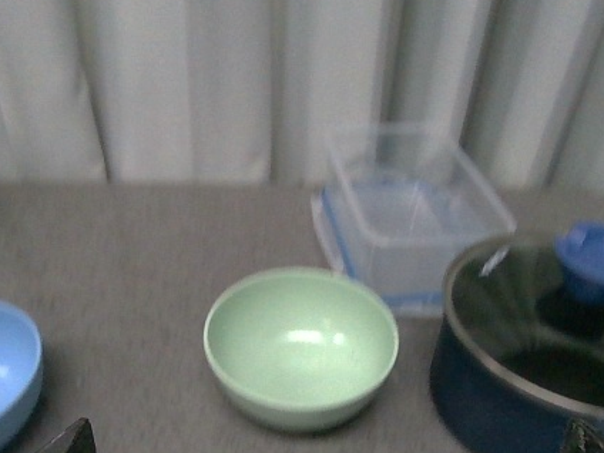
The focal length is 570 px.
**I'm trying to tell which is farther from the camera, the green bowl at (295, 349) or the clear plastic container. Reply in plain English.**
Probably the clear plastic container.

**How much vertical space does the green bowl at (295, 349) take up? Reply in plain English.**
It stands 57 mm high.

